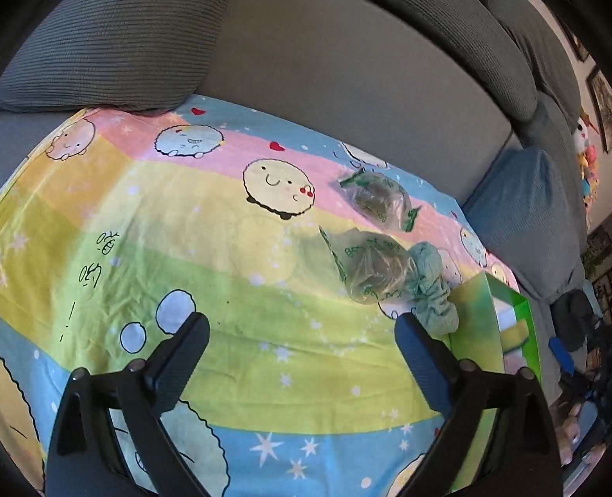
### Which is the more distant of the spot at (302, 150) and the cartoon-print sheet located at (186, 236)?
the spot at (302, 150)

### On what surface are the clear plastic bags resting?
They are resting on a colourful sheet with cartoon characters, spread over a grey sofa.

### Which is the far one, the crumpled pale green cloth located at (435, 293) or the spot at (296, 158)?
the spot at (296, 158)

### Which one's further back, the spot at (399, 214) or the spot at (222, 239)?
the spot at (399, 214)

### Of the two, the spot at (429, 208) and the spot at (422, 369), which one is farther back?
the spot at (429, 208)

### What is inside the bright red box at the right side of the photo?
The box is green, not red.

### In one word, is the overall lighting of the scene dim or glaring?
Dim

